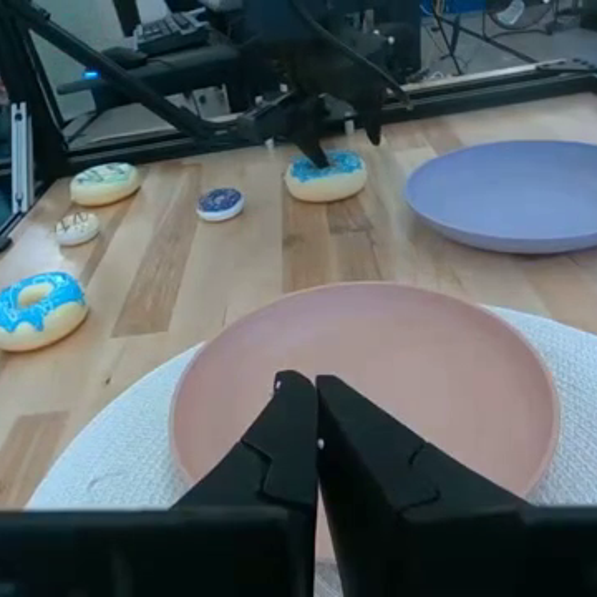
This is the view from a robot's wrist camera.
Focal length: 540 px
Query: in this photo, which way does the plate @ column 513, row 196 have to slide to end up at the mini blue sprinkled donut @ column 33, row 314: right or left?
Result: left
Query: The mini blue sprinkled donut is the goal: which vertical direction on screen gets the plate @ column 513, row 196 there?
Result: down
